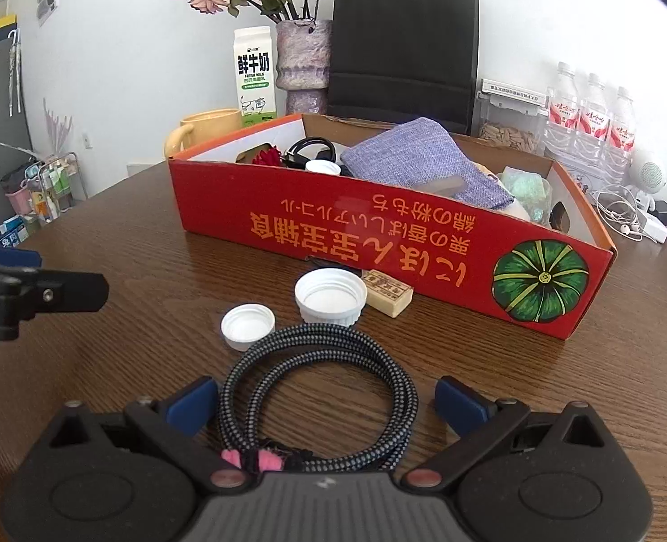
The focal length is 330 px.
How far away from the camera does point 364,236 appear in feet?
0.68

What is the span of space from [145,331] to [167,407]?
114 mm

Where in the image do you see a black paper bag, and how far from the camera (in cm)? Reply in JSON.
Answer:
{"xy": [405, 52], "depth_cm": 46.1}

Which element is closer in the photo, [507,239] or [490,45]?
[507,239]

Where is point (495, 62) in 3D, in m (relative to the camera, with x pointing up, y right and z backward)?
(0.396, 0.299, -0.477)

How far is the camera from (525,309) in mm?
181

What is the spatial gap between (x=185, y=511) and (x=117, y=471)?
0.02m

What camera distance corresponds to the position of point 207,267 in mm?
239

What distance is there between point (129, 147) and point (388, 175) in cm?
125.6

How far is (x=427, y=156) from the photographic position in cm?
25.6

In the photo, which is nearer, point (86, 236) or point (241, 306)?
point (241, 306)

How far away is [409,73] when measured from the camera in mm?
478

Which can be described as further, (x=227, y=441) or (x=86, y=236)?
(x=86, y=236)

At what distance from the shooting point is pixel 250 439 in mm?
110

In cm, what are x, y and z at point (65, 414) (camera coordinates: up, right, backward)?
(-3.6, -7.2, -6.1)

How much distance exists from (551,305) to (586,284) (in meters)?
0.03

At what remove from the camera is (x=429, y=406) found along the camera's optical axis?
0.15 metres

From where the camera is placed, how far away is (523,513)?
0.04 metres

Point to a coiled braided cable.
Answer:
(318, 381)
